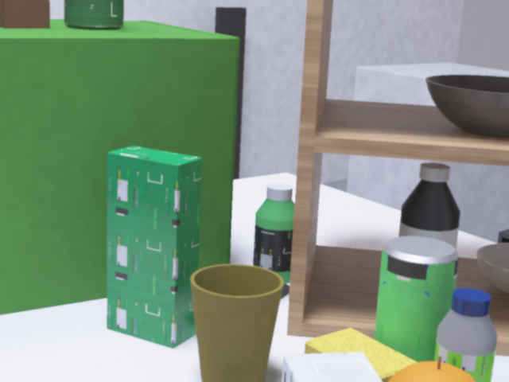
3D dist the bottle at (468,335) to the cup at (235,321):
7.4 in
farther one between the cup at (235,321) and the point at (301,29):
the point at (301,29)
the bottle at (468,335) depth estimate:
26.3 in
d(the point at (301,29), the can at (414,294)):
161.8 in
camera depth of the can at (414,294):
28.3 in
